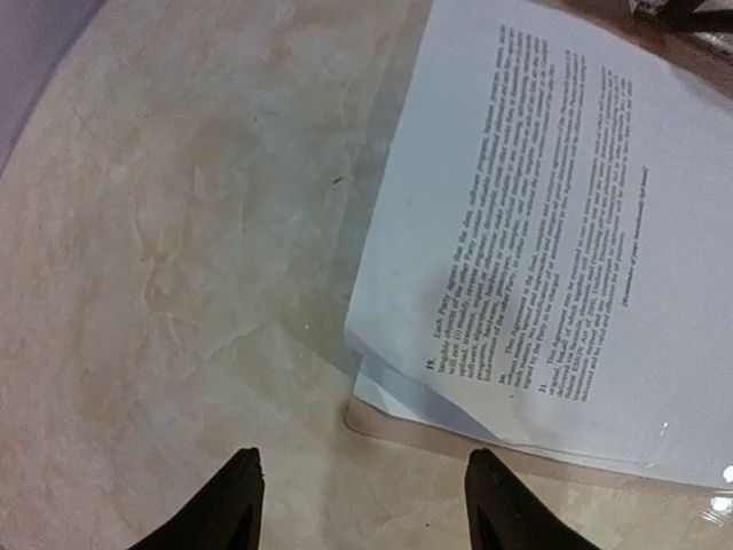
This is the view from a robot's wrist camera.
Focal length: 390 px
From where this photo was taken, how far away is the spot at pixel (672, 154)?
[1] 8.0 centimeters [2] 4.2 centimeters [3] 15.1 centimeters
[3]
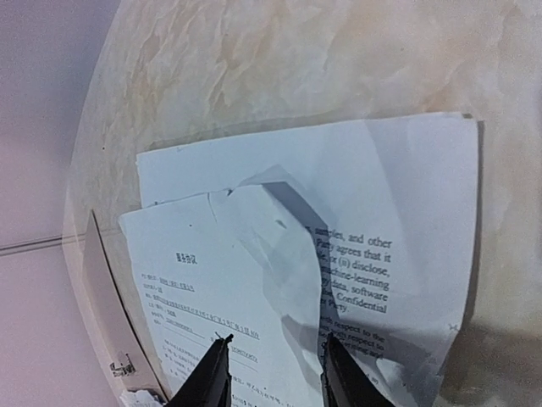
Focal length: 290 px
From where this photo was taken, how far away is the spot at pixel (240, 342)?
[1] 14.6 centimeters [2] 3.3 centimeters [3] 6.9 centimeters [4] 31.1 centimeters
[1]
